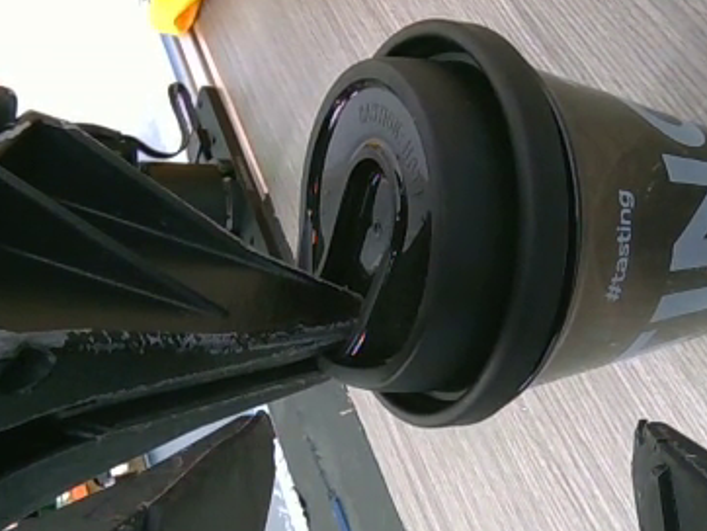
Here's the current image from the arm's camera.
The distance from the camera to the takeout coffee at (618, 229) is 0.155 m.
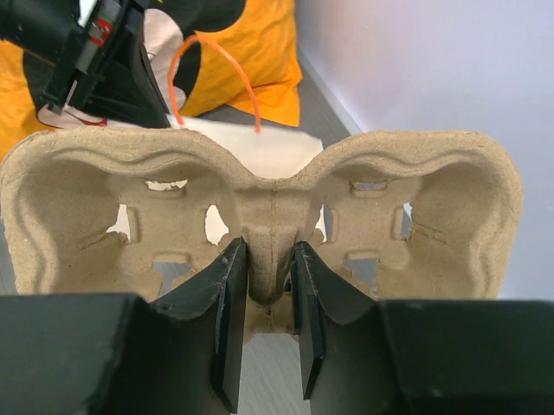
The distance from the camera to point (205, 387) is 0.066 m.
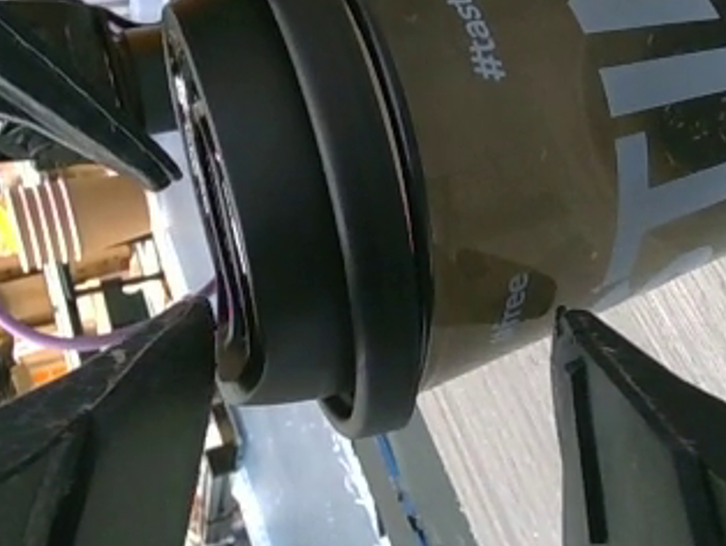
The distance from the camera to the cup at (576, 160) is 0.136 m.
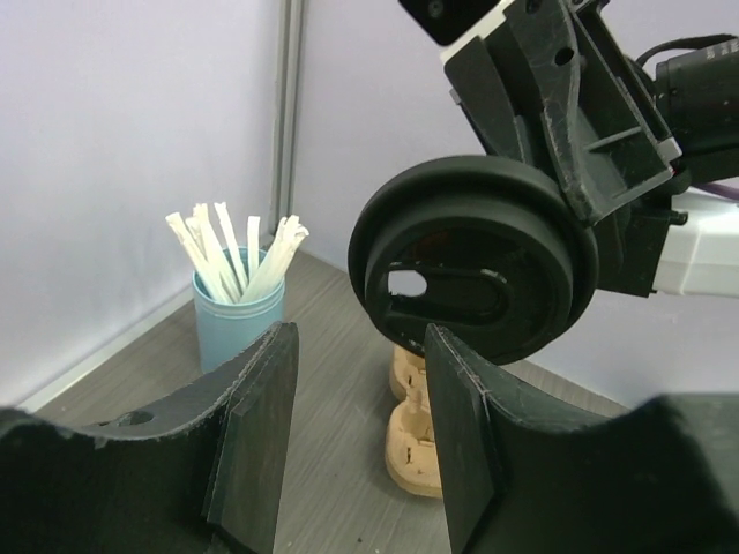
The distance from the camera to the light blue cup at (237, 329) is 0.519 m.
